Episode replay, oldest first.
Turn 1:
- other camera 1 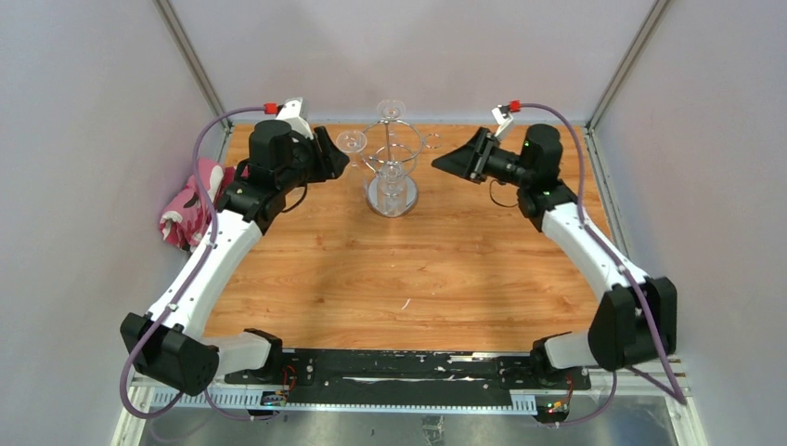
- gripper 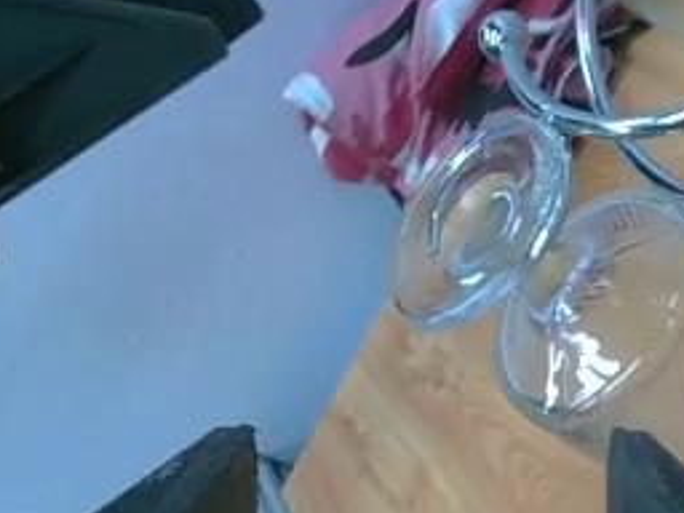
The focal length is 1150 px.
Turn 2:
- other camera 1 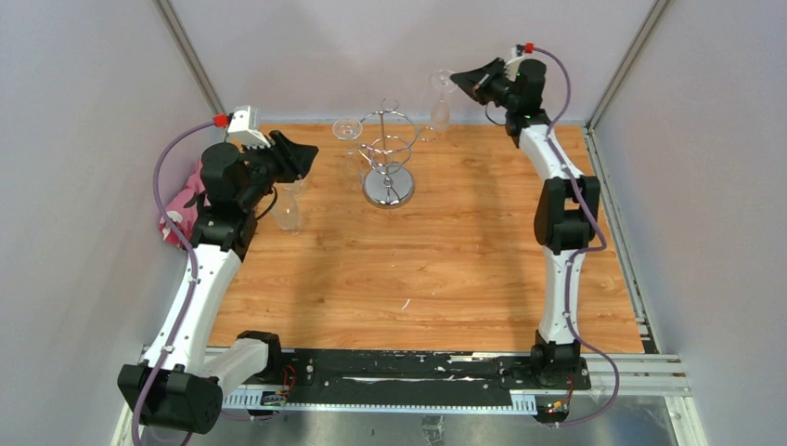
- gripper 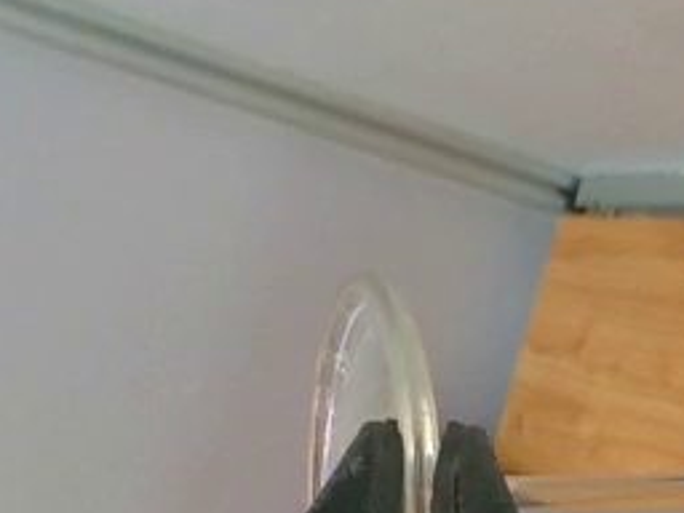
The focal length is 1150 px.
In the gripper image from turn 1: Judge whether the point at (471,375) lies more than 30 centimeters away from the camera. yes
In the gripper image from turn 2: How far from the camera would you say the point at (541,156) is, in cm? 84.3 centimeters
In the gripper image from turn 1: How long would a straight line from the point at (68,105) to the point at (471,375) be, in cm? 42.7 centimeters
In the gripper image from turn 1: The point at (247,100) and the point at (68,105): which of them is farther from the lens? the point at (247,100)
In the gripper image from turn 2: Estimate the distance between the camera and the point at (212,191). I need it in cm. 83.5 centimeters
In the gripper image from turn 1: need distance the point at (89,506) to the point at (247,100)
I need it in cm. 34.2 centimeters
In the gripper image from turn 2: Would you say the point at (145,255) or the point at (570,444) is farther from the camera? the point at (145,255)
